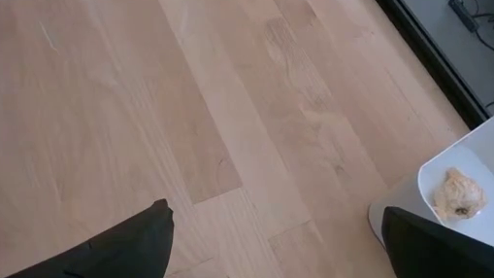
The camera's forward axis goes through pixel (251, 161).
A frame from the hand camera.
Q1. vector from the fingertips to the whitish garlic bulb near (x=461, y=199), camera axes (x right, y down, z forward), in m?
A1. (0.183, 0.016, 0.182)

